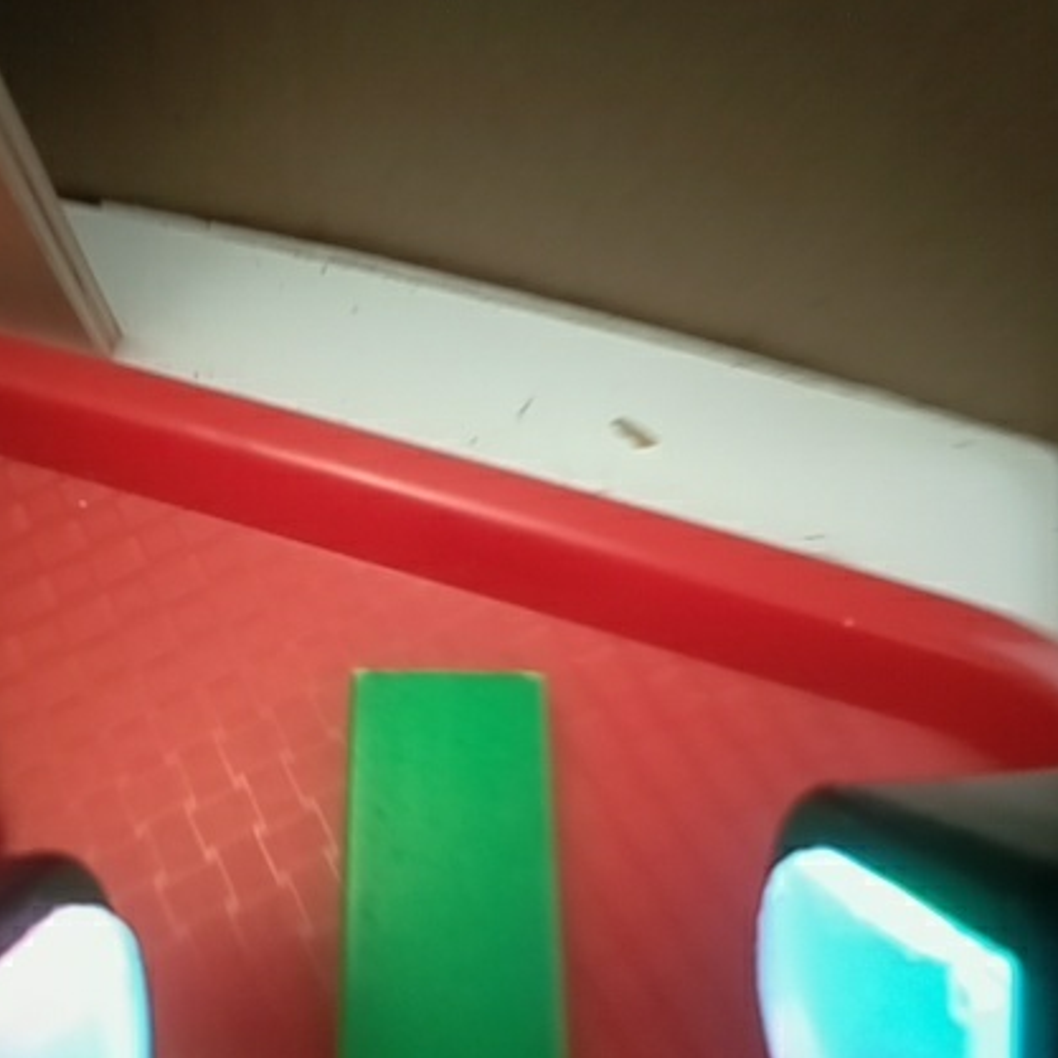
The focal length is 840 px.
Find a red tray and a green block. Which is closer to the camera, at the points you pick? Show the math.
Red tray: pixel (196, 485), depth ≈ 15.9 cm
Green block: pixel (450, 907), depth ≈ 12.1 cm
Compare the depths: 12.1 < 15.9
Closer to the camera: green block
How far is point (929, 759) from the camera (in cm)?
15.0
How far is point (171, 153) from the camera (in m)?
0.176
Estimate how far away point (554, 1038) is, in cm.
11.4
